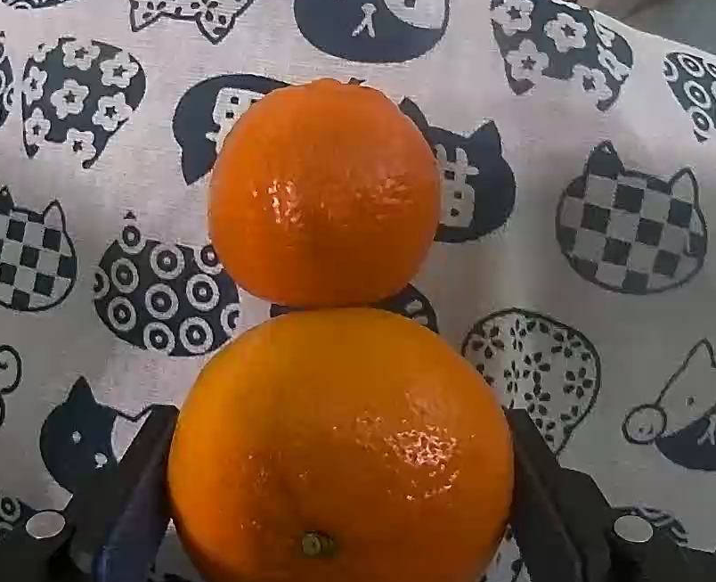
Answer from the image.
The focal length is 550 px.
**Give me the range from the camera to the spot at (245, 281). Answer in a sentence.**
From where the picture was taken, the spot at (245, 281) is about 106 mm away.

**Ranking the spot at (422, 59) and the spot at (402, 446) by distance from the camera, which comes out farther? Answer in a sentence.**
In this photo, of the spot at (422, 59) and the spot at (402, 446), the more distant one is the spot at (422, 59).

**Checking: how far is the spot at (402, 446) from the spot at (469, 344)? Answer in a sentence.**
A string stretched from the spot at (402, 446) to the spot at (469, 344) would measure 53 mm.

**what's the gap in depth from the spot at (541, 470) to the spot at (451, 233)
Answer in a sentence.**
Relative to the camera, the spot at (451, 233) is deeper than the spot at (541, 470) by 42 mm.

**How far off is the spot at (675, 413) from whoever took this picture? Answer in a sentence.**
The spot at (675, 413) lies at roughly 127 mm from the camera.

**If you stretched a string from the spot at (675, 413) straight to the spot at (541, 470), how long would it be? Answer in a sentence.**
Going straight from the spot at (675, 413) to the spot at (541, 470) covers 65 mm.

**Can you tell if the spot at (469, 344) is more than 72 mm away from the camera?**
yes

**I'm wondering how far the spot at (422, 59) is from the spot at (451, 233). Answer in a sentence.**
The actual distance between the spot at (451, 233) and the spot at (422, 59) is close to 44 mm.

